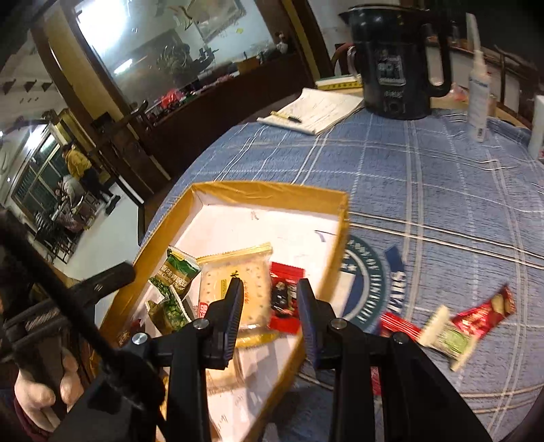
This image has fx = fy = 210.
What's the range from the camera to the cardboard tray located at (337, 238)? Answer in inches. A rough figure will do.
I'd estimate 6 in.
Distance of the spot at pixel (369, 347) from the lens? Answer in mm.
Roughly 67 mm from the viewpoint.
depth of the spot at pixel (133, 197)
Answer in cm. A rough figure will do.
109 cm from the camera.
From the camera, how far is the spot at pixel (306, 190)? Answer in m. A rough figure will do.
Its depth is about 0.21 m.
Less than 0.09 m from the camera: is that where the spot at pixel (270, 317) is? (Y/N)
N.
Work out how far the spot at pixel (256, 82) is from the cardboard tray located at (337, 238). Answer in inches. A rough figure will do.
That's roughly 55 in.
